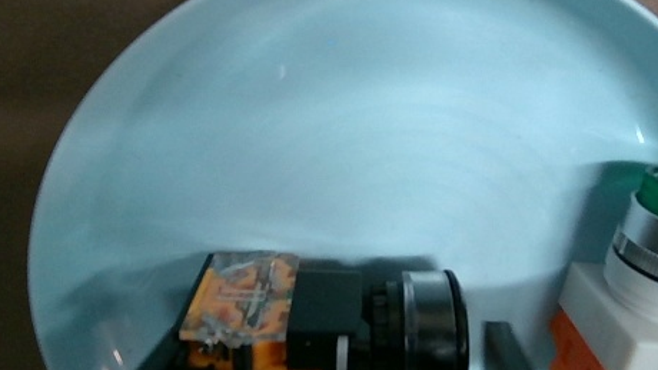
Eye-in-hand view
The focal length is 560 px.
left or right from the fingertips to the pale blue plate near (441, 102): right
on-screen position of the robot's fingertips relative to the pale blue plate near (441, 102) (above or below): below
